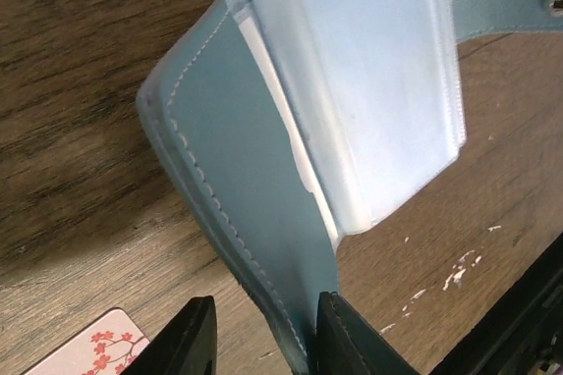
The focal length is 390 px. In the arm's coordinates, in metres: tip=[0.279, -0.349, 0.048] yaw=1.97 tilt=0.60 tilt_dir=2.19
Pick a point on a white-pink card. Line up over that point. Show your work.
White-pink card: pixel (75, 371)
Spot straight below the gripper: (267, 318)
Gap right in the picture ≈ -0.043 m
Gap up in the picture ≈ -0.027 m
Picture right, in the arm's axes = (cos(yaw), sin(yaw)) = (cos(1.97), sin(1.97)) = (-0.389, 0.921)
Picture up, in the arm's axes = (-sin(yaw), cos(yaw)) = (-0.921, -0.389)
Move = gap right × picture right + gap up × picture up = -0.043 × (-0.389, 0.921) + (-0.027) × (-0.921, -0.389) = (0.042, -0.029) m
Target = tip + move = (0.279, -0.349) + (0.042, -0.029) = (0.321, -0.378) m
Length of the move = √(0.042² + (-0.029)²) = 0.051 m
Lined up to begin with (within 0.02 m)? 0.051 ≥ 0.02, so no
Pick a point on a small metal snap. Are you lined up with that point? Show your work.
Small metal snap: pixel (561, 2)
Spot straight below the gripper: (267, 318)
Gap right in the picture ≈ 0.124 m
Gap up in the picture ≈ 0.079 m
Picture right, in the arm's axes = (cos(yaw), sin(yaw)) = (cos(1.97), sin(1.97)) = (-0.389, 0.921)
Picture up, in the arm's axes = (-sin(yaw), cos(yaw)) = (-0.921, -0.389)
Move = gap right × picture right + gap up × picture up = 0.124 × (-0.389, 0.921) + 0.079 × (-0.921, -0.389) = (-0.121, 0.083) m
Target = tip + move = (0.279, -0.349) + (-0.121, 0.083) = (0.158, -0.266) m
Length of the move = √((-0.121)² + 0.083²) = 0.147 m
Lined up (within 0.02 m)? 0.147 ≥ 0.02, so no
